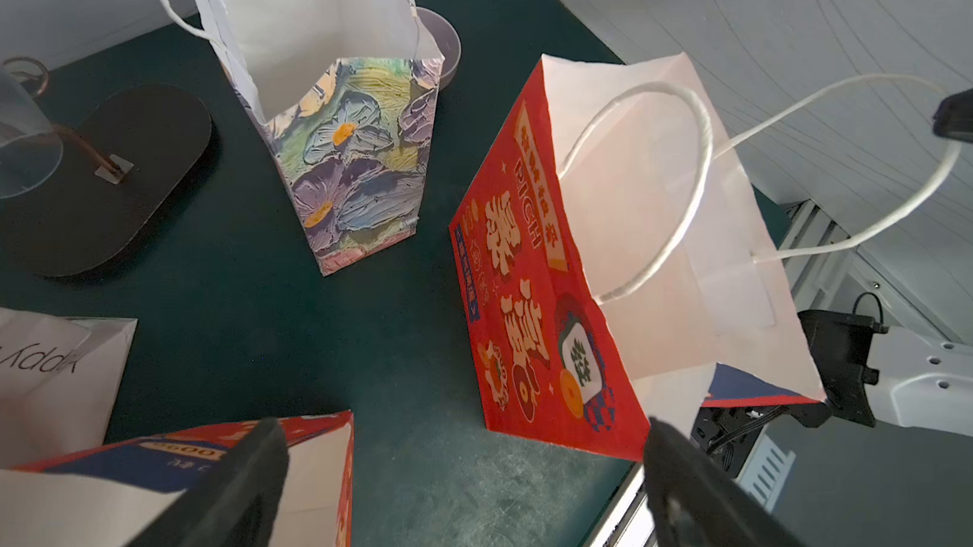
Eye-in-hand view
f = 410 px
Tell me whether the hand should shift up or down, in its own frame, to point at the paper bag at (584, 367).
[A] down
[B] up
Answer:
[A]
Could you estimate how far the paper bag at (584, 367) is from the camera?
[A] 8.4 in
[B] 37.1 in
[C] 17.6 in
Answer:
[A]
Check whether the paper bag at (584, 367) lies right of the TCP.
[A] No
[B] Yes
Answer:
[B]
